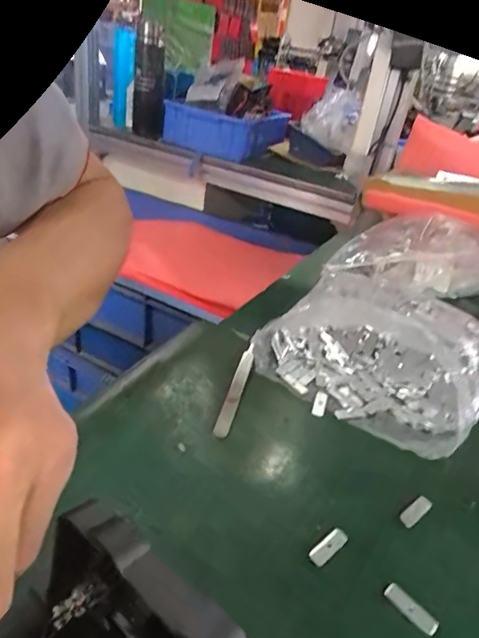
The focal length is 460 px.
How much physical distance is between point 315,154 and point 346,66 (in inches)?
36.14

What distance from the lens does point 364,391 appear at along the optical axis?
358 millimetres

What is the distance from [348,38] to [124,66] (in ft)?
3.708

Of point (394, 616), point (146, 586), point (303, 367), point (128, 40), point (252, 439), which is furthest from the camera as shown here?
point (128, 40)

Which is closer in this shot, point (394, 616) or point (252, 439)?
point (394, 616)

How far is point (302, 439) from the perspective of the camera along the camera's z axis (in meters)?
0.308

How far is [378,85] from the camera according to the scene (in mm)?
725

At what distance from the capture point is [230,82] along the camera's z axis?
35.68 inches

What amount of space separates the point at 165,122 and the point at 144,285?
0.411 m

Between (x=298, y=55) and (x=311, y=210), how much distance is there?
1.427 metres

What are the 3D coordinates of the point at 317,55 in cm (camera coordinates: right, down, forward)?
(32.0, -108.0, 190.6)

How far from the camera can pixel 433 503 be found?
279 mm

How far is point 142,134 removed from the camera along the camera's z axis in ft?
3.346

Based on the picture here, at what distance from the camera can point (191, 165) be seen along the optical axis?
984mm

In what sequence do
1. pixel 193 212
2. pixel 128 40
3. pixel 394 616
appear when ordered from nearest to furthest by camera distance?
pixel 394 616
pixel 128 40
pixel 193 212

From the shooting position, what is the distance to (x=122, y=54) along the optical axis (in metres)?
0.955

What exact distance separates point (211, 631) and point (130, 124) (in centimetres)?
105.0

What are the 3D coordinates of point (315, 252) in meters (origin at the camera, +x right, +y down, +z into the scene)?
(0.159, -0.140, 0.976)

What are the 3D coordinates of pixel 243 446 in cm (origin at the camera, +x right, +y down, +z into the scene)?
(0.2, 8.3, 30.2)

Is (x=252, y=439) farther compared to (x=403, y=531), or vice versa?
(x=252, y=439)

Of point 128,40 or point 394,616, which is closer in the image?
point 394,616

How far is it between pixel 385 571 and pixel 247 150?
838 mm

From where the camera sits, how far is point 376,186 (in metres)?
0.564
